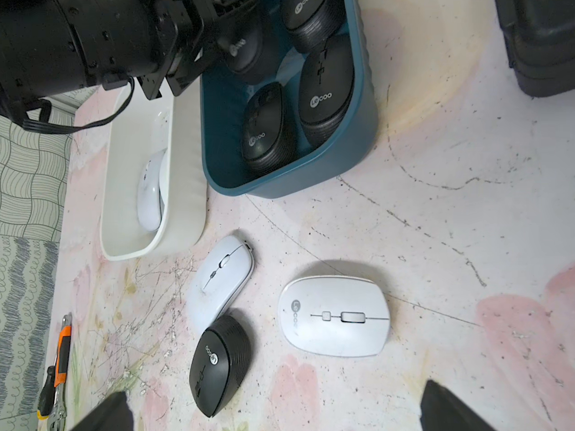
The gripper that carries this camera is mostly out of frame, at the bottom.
fingertip proximity winner the white storage box at <190, 177> vs the white mouse at <152, 190>: white storage box
